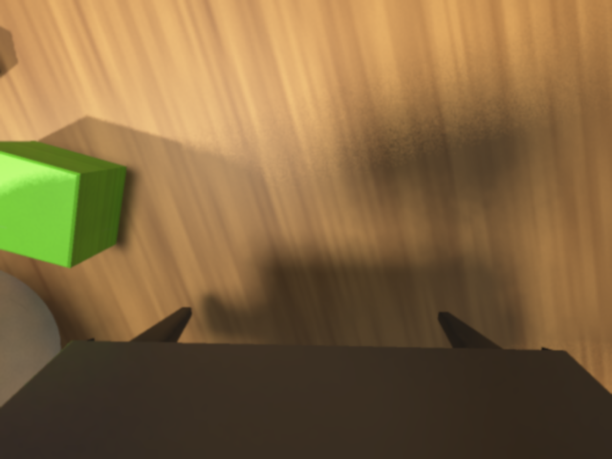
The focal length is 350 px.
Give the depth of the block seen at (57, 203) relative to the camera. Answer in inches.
Somewhere near 4.0 inches.
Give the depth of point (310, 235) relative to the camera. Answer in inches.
Somewhere near 5.0 inches.
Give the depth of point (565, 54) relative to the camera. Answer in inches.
Somewhere near 4.3 inches.
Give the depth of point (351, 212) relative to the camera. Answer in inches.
Somewhere near 4.9 inches.
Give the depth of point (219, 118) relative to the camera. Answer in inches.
Somewhere near 4.6 inches.
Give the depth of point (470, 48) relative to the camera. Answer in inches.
Somewhere near 4.3 inches.
